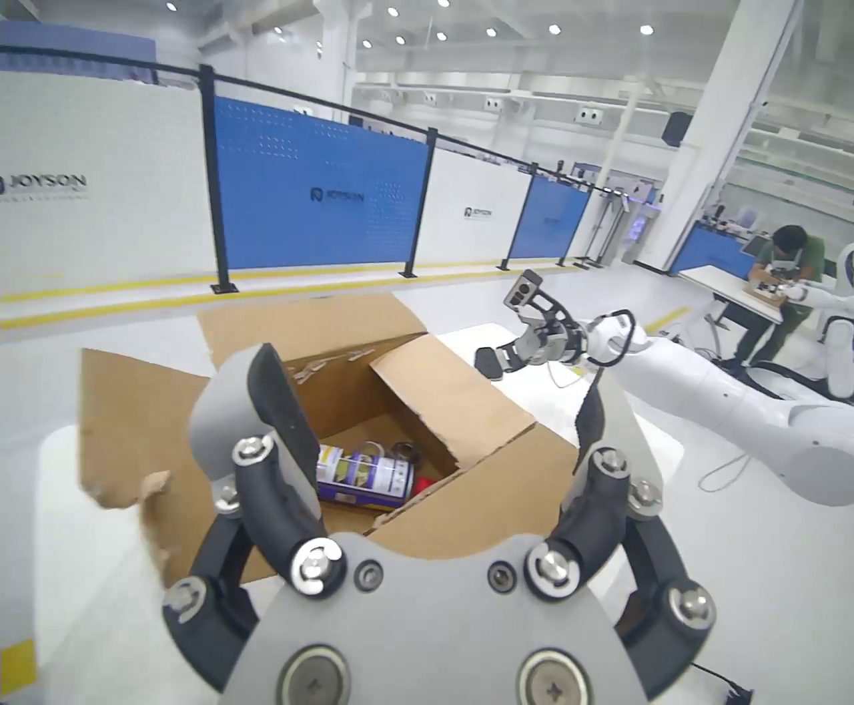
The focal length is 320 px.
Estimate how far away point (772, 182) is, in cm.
505.9
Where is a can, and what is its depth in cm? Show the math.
Pixel: (364, 475)
Edge pixels: (360, 506), (368, 456)
Span in the image = √((368 - 360)² + (506 - 456)²) = 51 px
Physical span ≈ 6.1 cm
Distance from the camera = focal length × physical span / span in the image = 320 × 6.1 / 51 = 38.3 cm
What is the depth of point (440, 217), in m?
2.761
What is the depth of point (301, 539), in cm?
6.4
